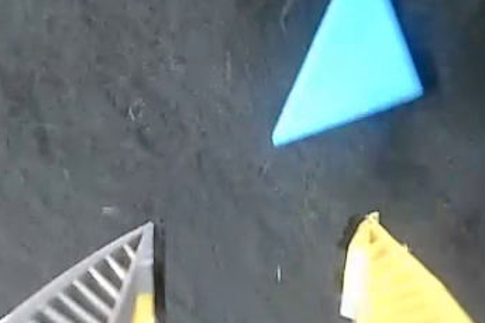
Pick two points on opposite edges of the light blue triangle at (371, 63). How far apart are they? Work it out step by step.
Real size ~ 2.7 cm
Opposite edges: (314, 38), (422, 85)
Size in pixels = sqrt((422 - 314)**2 + (85 - 38)**2) = 118 px
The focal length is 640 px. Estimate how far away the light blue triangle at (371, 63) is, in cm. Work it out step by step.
Distance from the camera = focal length * real size / size in pixels = 640 * 2.7 / 118 = 14.6 cm
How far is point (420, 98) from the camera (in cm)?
14.8
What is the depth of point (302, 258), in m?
0.174
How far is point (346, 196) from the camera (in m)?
0.163
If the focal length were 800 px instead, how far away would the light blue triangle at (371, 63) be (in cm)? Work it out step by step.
Distance from the camera = focal length * real size / size in pixels = 800 * 2.7 / 118 = 18.3 cm
